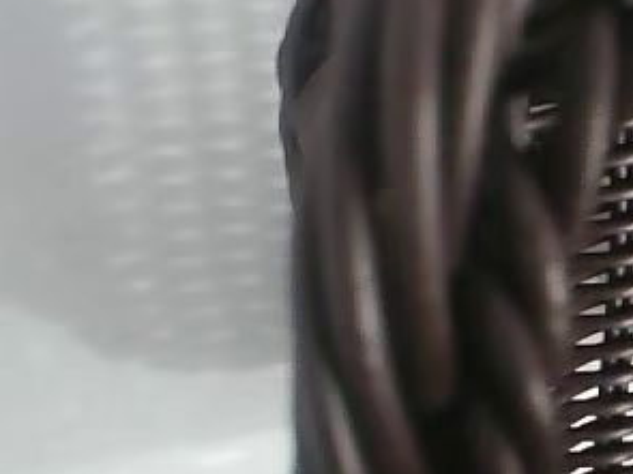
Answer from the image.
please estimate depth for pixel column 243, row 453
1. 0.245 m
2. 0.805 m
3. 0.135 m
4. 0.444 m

1

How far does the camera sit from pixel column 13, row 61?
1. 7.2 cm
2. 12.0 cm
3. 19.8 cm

3

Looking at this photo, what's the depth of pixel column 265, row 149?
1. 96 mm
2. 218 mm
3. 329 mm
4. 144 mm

2

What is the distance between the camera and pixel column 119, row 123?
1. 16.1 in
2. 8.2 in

2

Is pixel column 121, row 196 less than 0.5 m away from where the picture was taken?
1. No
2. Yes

2

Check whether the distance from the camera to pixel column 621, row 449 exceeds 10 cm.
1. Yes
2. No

1

